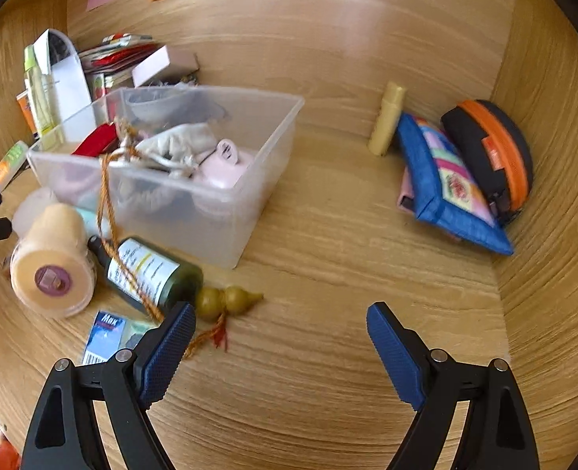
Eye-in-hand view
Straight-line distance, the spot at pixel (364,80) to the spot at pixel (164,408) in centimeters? 39.0
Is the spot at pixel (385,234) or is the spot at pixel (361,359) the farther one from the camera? spot at pixel (385,234)
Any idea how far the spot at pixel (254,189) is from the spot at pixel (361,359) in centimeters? 12.4
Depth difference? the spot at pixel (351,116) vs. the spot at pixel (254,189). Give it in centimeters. 17.0
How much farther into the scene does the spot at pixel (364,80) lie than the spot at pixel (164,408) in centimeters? 17.1
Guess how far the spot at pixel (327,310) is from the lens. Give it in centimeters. 15.4
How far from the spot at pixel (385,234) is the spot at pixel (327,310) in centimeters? 9.5
